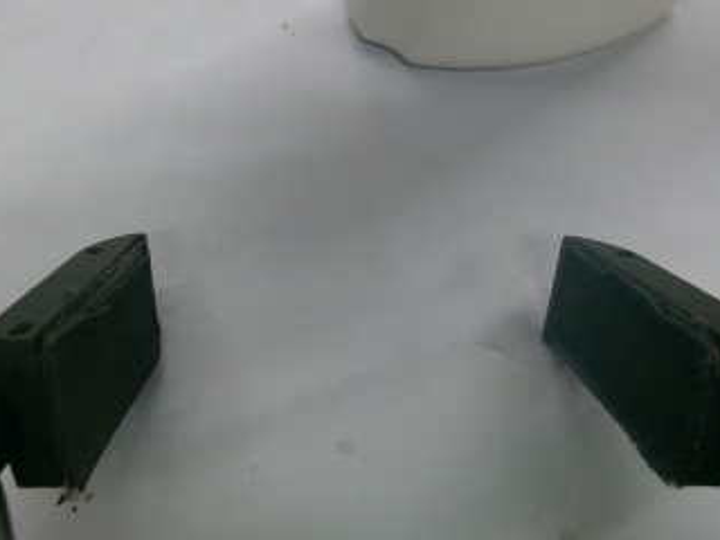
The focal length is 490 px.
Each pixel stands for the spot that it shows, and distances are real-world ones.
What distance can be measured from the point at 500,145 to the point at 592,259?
0.052 metres

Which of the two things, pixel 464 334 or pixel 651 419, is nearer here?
pixel 651 419

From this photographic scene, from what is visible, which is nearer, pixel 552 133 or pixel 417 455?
pixel 417 455

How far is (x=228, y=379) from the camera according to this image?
9.8cm

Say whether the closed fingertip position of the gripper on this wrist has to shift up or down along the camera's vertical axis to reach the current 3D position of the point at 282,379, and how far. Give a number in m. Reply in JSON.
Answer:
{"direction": "down", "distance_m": 0.020}

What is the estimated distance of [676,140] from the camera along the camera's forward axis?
133mm

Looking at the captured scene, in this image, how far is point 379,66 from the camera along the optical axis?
136 millimetres

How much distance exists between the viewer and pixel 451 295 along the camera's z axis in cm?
11.0

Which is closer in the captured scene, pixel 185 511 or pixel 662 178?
pixel 185 511

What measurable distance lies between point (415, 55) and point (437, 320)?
7.6cm

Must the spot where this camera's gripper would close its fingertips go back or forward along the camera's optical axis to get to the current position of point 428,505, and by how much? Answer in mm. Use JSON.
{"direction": "back", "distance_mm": 20}

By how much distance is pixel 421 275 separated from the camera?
0.365 feet

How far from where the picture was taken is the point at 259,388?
0.098 m

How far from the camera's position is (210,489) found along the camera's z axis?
89 mm

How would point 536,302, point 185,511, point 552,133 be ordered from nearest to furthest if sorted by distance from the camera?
point 185,511, point 536,302, point 552,133

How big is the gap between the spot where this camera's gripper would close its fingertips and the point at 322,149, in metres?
0.036

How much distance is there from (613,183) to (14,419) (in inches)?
5.21

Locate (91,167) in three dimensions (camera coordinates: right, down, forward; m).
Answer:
(-0.067, -0.025, 0.116)

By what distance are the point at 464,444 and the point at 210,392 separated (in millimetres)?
51

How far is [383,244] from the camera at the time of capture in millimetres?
114

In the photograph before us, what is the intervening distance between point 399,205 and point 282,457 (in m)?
0.062

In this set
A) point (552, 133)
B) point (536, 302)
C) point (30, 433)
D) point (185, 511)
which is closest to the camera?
point (30, 433)

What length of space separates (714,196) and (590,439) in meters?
0.071

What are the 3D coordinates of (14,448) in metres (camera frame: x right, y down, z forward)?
(-0.045, 0.024, 0.060)

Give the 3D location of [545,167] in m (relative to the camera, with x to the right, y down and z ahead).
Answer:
(0.046, -0.026, 0.126)

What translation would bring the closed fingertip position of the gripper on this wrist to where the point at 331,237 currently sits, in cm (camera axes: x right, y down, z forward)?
(-0.8, -1.0, 0.1)

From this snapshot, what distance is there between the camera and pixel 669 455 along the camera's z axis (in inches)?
2.78
